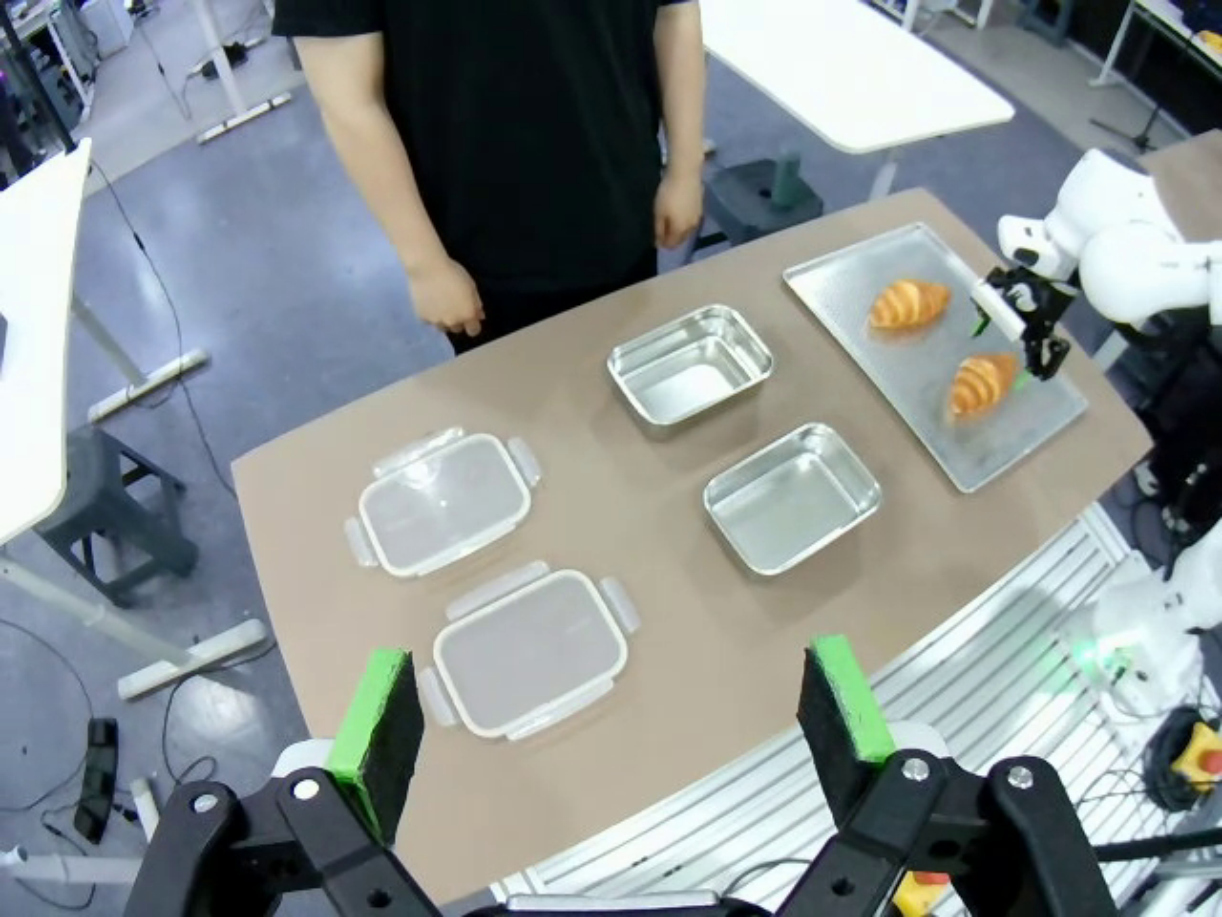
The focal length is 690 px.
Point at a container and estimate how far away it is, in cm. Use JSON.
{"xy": [791, 497], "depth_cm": 79.2}
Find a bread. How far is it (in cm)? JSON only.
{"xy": [909, 304], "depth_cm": 88.7}
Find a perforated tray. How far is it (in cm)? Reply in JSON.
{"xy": [913, 367], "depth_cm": 88.7}
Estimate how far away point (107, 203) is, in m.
2.490
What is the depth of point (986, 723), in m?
0.786
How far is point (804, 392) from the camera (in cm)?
86.7
